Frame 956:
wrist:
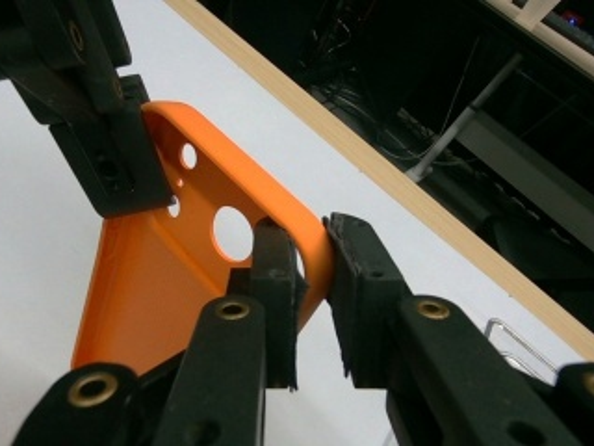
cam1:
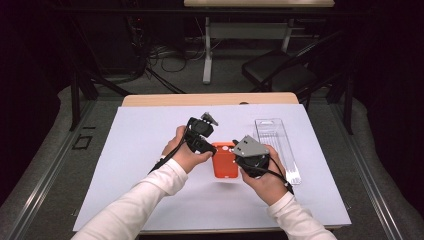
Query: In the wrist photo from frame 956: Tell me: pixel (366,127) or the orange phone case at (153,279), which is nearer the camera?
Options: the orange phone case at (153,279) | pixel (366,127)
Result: the orange phone case at (153,279)
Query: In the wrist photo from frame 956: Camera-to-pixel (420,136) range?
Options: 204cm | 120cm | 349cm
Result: 204cm
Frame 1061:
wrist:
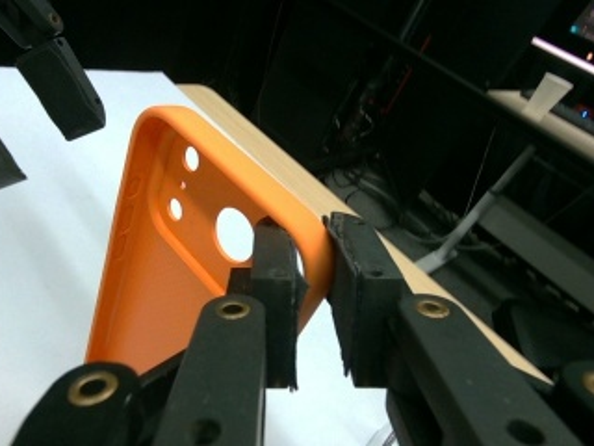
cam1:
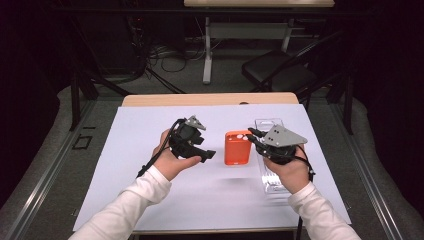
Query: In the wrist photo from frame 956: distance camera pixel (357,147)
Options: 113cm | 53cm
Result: 53cm
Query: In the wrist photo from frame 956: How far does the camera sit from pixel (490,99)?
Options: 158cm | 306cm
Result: 158cm
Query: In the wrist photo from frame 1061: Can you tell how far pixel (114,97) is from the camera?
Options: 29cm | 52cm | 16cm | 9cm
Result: 52cm
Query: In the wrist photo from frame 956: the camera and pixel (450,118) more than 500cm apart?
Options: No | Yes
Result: No
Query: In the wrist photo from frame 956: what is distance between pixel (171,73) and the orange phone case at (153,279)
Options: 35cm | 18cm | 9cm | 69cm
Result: 35cm
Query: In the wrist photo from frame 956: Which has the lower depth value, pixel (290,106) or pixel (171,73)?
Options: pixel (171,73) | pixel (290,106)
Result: pixel (171,73)
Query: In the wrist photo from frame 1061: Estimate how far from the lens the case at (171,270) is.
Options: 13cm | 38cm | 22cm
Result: 13cm
